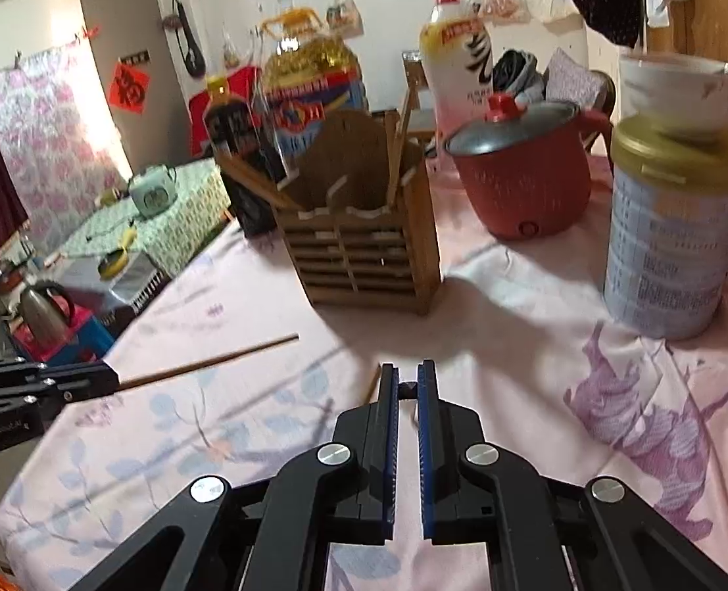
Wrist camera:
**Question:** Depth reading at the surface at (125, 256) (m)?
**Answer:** Maybe 1.48 metres.

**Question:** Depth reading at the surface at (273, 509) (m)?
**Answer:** Maybe 0.07 metres.

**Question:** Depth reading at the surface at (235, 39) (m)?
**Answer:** Maybe 2.50 metres.

